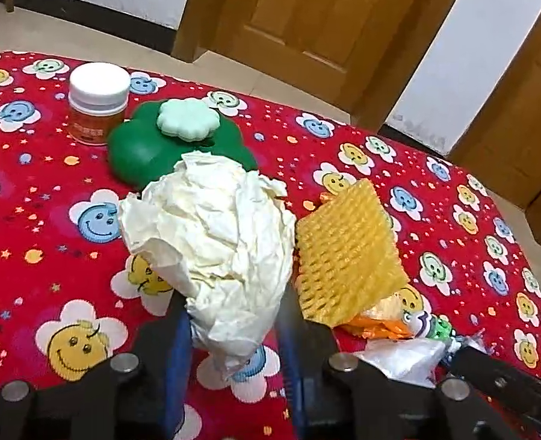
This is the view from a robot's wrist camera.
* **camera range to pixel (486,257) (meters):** 0.310
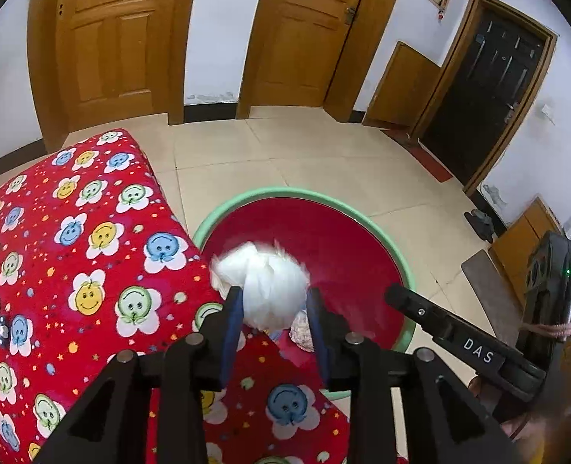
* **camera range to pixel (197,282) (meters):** 0.161
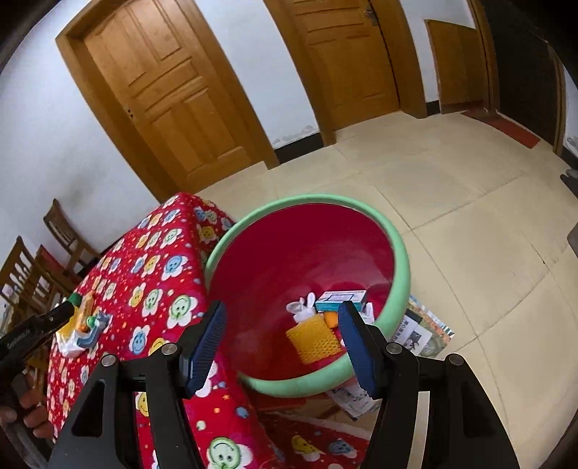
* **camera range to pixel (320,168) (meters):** 1.332
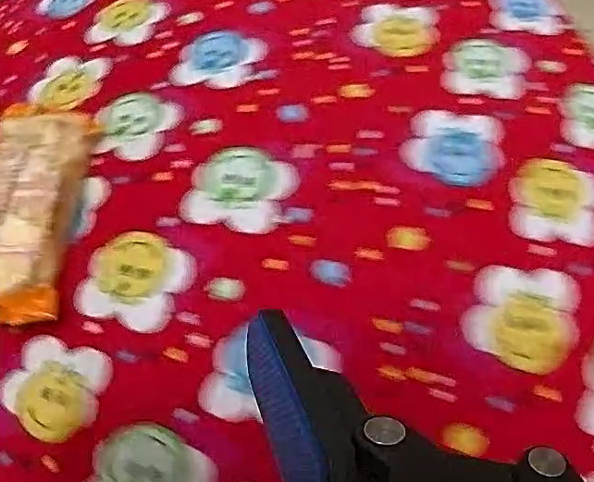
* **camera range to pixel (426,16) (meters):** 0.260
